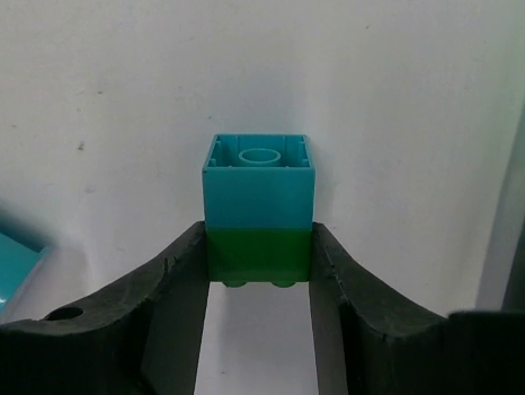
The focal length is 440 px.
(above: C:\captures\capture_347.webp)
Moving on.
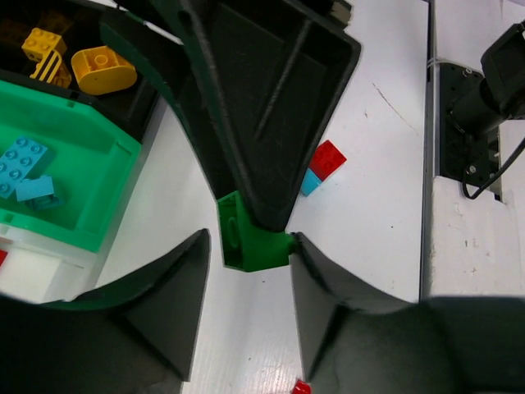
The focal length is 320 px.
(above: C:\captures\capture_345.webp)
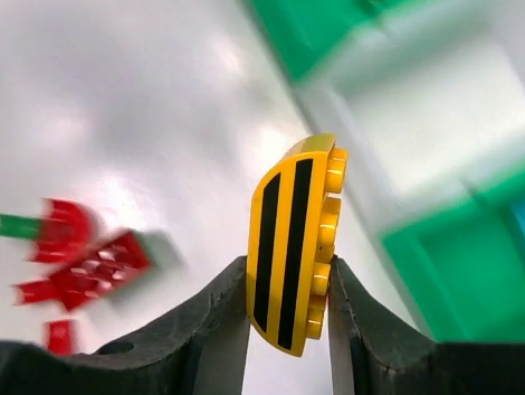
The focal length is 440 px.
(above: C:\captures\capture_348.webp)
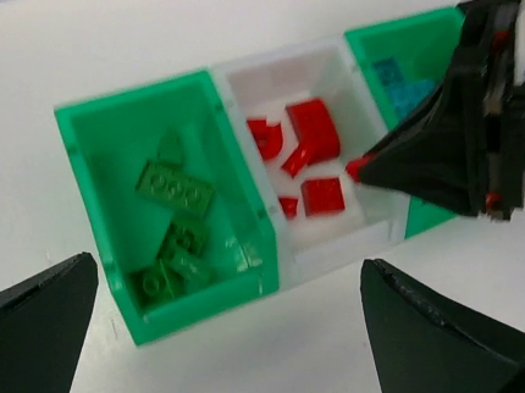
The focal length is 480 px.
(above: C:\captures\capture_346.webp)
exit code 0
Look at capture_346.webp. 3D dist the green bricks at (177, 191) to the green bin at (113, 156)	64 mm
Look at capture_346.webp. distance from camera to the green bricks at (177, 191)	413 mm
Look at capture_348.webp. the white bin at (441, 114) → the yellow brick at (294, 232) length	269 mm
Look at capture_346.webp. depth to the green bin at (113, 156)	415 mm
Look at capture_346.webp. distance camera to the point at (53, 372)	114 mm
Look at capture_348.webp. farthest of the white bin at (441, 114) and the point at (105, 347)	The white bin at (441, 114)
